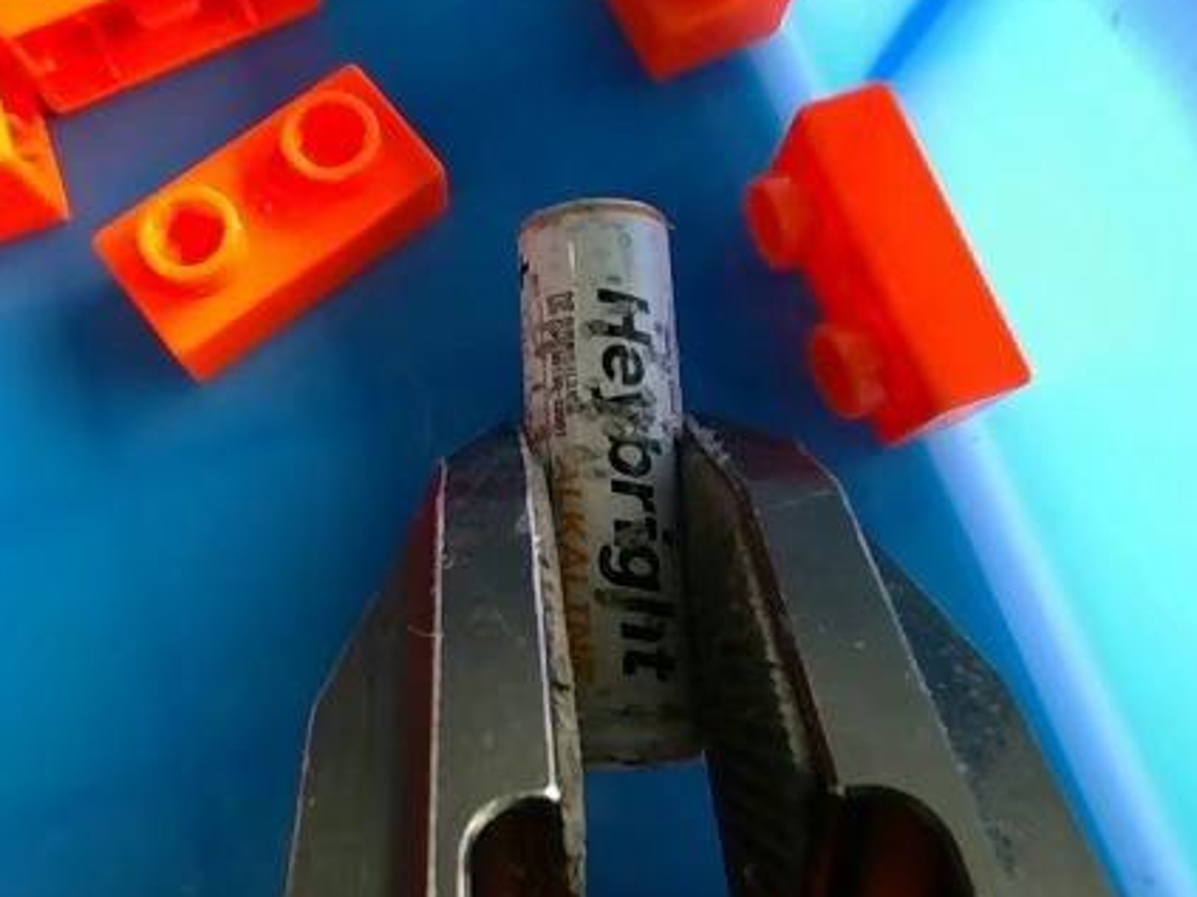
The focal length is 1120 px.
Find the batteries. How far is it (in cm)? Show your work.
Pixel: (606, 454)
Opposite edges: (592, 199), (621, 764)
Apparent span = √((621 - 592)² + (764 - 199)²) = 566 px
True span ≈ 4.8 cm
Depth = focal length × true span / apparent span = 1120 × 4.8 / 566 = 9.5 cm
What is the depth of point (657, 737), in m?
0.08
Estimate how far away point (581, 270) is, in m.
0.10
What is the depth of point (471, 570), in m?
0.07
